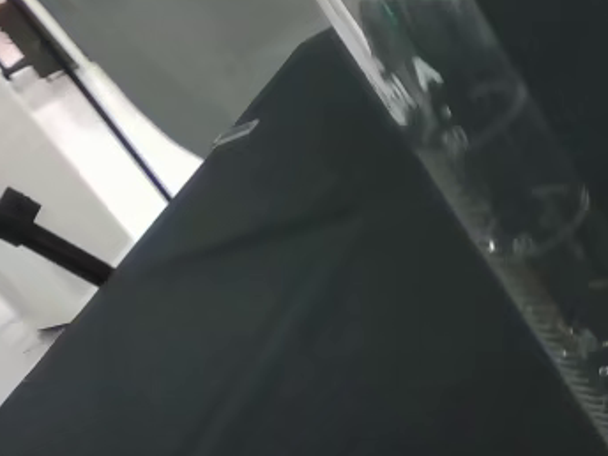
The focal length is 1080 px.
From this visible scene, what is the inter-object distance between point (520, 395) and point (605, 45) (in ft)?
0.91

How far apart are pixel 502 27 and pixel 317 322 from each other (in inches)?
11.37

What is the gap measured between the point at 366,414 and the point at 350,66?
1.487ft

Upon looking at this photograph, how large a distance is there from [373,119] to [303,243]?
0.14 m

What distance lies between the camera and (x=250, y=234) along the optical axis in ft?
2.30

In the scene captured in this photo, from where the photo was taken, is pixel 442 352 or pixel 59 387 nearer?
pixel 442 352

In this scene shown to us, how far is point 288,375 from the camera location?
523 millimetres

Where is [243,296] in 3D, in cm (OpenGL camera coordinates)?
(-3.6, -4.0, -63.0)

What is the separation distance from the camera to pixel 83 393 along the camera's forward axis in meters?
0.65

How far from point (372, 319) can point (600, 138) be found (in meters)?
0.14

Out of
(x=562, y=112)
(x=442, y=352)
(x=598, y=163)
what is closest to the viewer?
(x=442, y=352)

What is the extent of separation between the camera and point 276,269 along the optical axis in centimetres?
63.1

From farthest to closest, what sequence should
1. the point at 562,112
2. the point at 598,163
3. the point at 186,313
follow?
1. the point at 186,313
2. the point at 562,112
3. the point at 598,163

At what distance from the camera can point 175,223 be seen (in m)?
0.81

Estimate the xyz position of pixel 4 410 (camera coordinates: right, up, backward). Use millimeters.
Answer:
(-197, -121, -702)

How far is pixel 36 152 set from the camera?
9.261 feet

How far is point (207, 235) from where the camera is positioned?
745 mm

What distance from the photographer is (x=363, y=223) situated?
0.61 m

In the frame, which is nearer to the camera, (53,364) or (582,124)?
(582,124)

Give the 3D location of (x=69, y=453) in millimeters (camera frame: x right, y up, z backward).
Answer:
(-131, -126, -596)

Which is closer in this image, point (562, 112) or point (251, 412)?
point (251, 412)

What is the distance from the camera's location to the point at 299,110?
2.778 feet

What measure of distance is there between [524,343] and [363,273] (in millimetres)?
142
